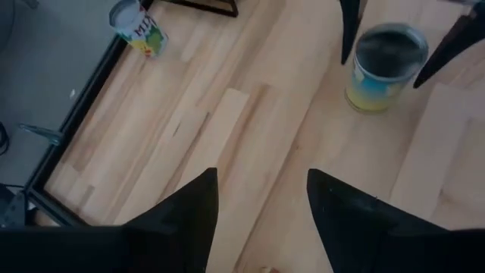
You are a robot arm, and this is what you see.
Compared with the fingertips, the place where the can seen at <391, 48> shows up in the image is higher.
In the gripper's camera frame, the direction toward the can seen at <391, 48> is up.
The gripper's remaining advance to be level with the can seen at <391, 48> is 0.179m.
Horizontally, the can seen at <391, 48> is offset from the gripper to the right.
